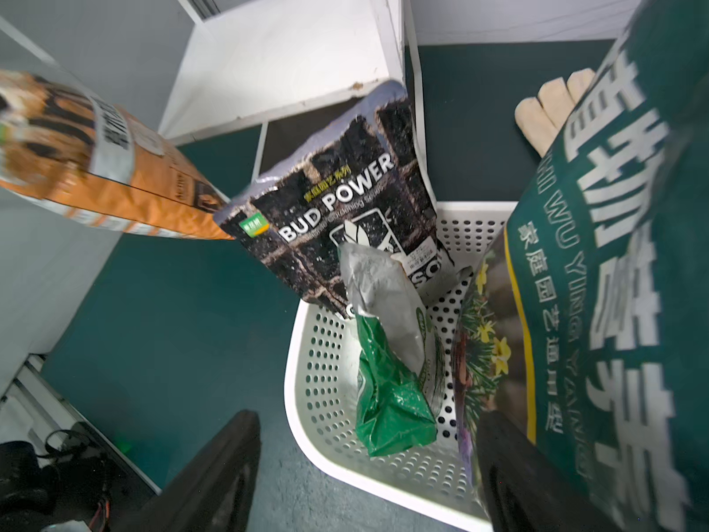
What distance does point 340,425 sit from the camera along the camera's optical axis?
1.050 feet

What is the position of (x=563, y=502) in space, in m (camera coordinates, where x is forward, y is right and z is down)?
(0.061, 0.043, 0.045)

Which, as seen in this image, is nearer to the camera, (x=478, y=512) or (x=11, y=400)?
(x=478, y=512)

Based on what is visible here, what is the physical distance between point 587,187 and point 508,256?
5.6cm

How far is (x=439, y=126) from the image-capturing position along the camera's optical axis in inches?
17.76

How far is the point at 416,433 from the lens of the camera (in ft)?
0.596

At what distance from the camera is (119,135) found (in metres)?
0.212

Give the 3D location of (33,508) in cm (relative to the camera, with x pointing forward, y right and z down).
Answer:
(33.1, -34.2, 24.0)

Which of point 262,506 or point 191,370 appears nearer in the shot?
point 262,506

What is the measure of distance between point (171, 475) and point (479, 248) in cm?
46.8

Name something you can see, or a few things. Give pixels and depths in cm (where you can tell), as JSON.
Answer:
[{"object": "large dark green printed bag", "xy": [646, 276]}, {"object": "white perforated plastic basket", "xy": [319, 368], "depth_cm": 32.7}]

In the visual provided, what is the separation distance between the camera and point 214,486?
0.070 meters

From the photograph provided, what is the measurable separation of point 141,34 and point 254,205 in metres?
0.592

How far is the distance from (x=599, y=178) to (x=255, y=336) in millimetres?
412

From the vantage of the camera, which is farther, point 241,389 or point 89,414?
point 89,414

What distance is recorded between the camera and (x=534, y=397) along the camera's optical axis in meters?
0.138

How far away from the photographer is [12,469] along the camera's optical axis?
321mm

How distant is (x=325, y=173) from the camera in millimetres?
219
